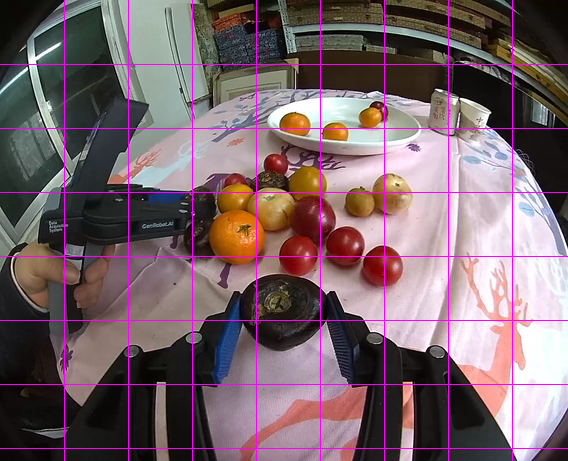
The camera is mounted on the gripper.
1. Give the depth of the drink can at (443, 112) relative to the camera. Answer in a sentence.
Along the camera's viewing axis, the drink can at (443, 112) is 11.2 inches out.
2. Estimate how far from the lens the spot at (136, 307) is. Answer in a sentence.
The spot at (136, 307) has a depth from the camera of 6.5 inches.
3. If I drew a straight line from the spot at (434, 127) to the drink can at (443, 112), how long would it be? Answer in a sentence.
The actual distance between the spot at (434, 127) and the drink can at (443, 112) is close to 1.7 inches.
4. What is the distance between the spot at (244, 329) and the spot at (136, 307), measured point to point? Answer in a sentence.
distance from the spot at (244, 329) to the spot at (136, 307) is roughly 4.5 inches
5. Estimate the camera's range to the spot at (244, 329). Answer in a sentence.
Relative to the camera, the spot at (244, 329) sits at a depth of 5.6 inches.
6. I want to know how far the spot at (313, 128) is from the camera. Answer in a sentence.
The estimated depth of the spot at (313, 128) from the camera is 13.4 inches.
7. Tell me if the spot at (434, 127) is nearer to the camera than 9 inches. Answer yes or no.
No.
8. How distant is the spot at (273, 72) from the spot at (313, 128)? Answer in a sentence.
The 3D distance between the spot at (313, 128) and the spot at (273, 72) comes to 41.7 inches.
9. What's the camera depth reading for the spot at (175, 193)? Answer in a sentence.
From the lens, the spot at (175, 193) is about 8.9 inches away.
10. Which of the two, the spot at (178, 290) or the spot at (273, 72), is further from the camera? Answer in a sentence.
As for the spot at (178, 290) and the spot at (273, 72), the farther away is the spot at (273, 72).
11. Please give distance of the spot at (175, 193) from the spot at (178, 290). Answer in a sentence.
The direct distance between the spot at (175, 193) and the spot at (178, 290) works out to 4.6 inches.
